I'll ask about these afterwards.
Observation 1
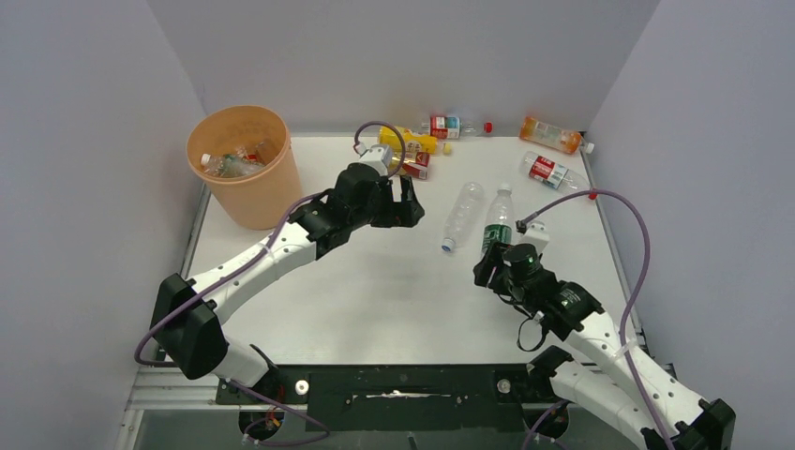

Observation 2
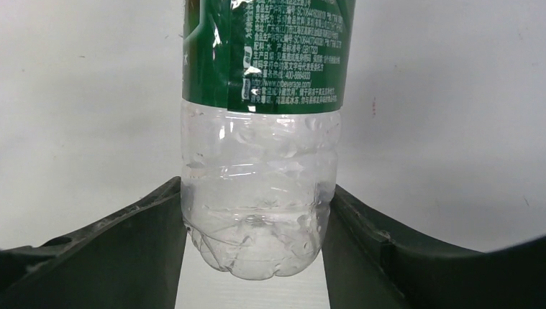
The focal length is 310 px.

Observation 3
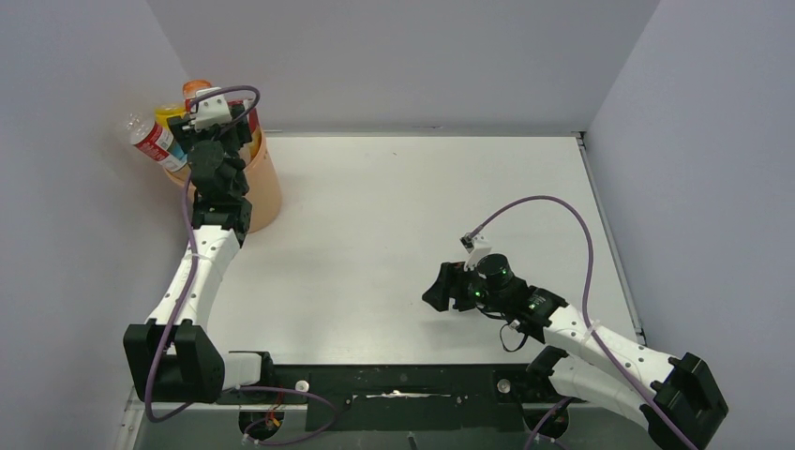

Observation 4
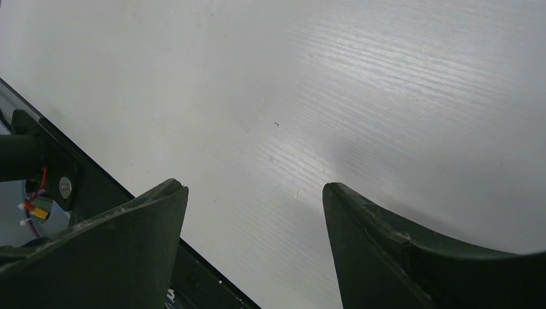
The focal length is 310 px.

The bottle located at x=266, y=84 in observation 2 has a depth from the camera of eighty-five millimetres.
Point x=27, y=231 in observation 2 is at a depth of three hundred fifty-five millimetres.
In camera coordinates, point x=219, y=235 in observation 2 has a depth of one hundred one millimetres.
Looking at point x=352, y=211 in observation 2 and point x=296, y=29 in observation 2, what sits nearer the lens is point x=296, y=29 in observation 2.
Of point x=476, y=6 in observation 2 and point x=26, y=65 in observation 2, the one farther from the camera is point x=26, y=65 in observation 2.
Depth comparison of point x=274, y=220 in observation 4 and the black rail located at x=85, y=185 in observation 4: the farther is the black rail located at x=85, y=185 in observation 4.
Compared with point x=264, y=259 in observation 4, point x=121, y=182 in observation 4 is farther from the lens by ninety-one millimetres.
